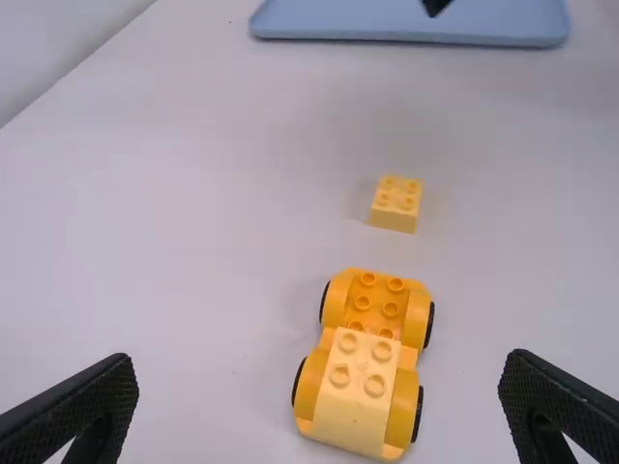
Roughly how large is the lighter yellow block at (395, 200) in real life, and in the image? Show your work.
Real size ≈ 3.9 cm
Edge pixels: (391, 229), (400, 177)
Apparent size = √((400 − 391)² + (229 − 177)²) = 53 px
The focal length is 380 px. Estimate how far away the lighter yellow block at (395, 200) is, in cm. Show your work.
Distance = focal length × real size ÷ apparent size = 380 × 3.9 ÷ 53 = 28.0 cm
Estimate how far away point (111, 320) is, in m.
0.243
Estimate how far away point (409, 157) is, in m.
0.317
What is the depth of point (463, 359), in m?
0.209
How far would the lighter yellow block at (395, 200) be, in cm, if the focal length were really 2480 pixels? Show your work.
Distance = focal length × real size ÷ apparent size = 2480 × 3.9 ÷ 53 = 182.5 cm
